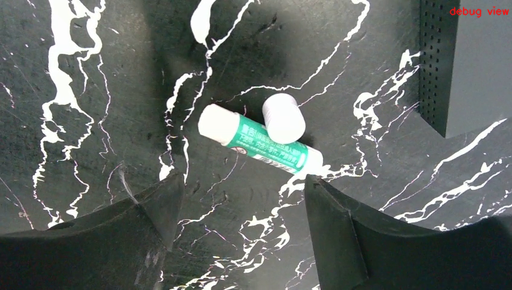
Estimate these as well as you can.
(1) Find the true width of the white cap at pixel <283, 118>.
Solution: 2.0 cm
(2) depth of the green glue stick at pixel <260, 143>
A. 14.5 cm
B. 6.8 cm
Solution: A. 14.5 cm
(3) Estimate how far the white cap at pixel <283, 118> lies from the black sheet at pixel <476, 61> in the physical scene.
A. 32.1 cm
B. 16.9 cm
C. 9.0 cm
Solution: C. 9.0 cm
